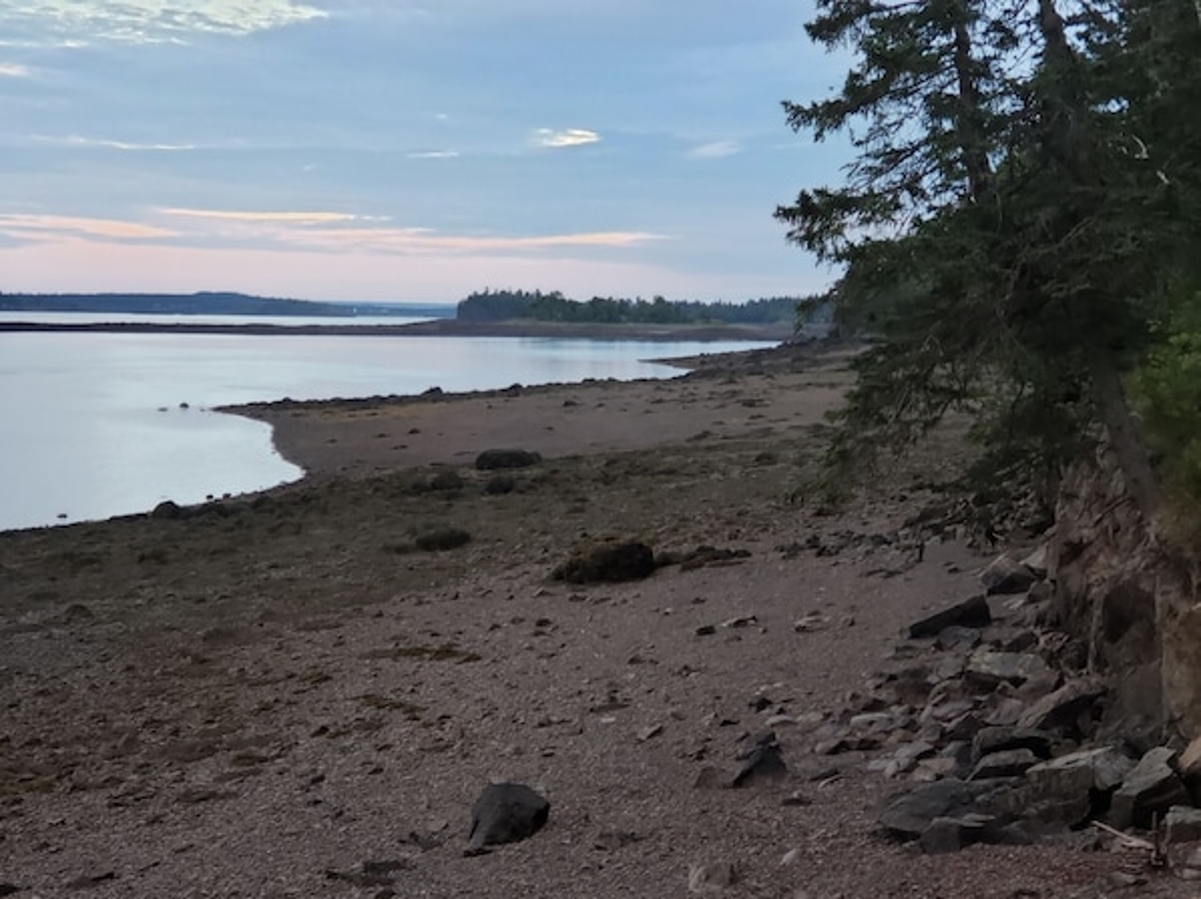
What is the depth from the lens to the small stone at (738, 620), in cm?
1057.8
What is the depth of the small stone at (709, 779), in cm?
677.5
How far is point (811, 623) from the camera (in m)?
10.066
